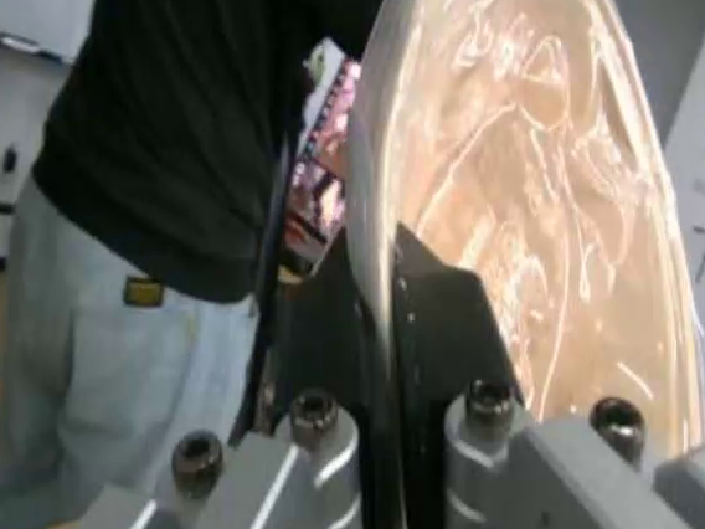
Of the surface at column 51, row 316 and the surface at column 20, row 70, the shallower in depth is the surface at column 51, row 316.
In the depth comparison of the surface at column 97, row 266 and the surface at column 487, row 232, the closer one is the surface at column 487, row 232.
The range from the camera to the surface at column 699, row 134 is 4.729 m.
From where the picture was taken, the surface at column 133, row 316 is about 0.748 m away.
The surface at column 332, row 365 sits 0.109 m from the camera.
